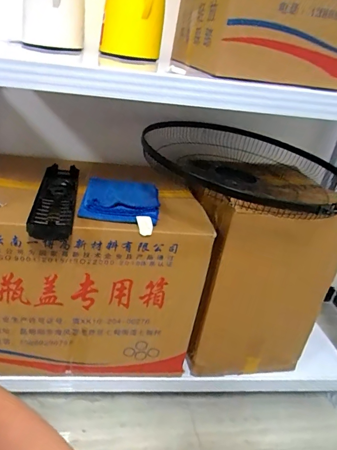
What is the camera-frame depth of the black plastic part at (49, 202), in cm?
83.9
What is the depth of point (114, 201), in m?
0.836
